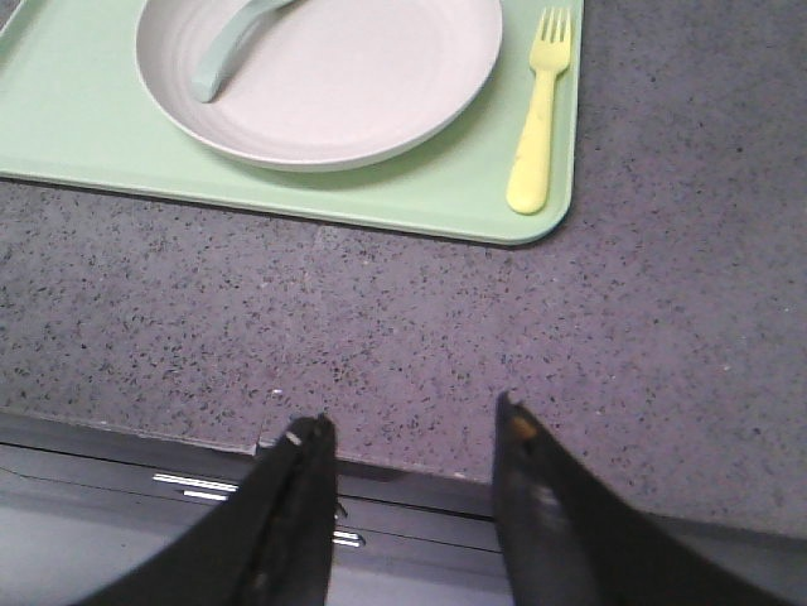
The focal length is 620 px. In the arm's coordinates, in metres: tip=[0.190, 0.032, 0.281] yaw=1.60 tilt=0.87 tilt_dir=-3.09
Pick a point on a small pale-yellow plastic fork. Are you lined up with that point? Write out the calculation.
Small pale-yellow plastic fork: at (550, 53)
Going straight down, the gripper lands at: (432, 563)
Error right in the image ≈ 0.089 m
Error up in the image ≈ 0.297 m
Image right, in the arm's axes = (cos(yaw), sin(yaw)) = (cos(1.60), sin(1.60)) = (-0.029, 1.000)
Image up, in the arm's axes = (-sin(yaw), cos(yaw)) = (-1.000, -0.029)
Move = error right · image right + error up · image up = 0.089 · (-0.029, 1.000) + 0.297 · (-1.000, -0.029) = (-0.300, 0.080) m
Target = tip + move = (0.190, 0.032) + (-0.300, 0.080) = (-0.110, 0.112) m
Length of the move = √((-0.300)² + 0.080²) = 0.310 m
Lined up (within 0.02 m)? 0.310 ≥ 0.02, so no
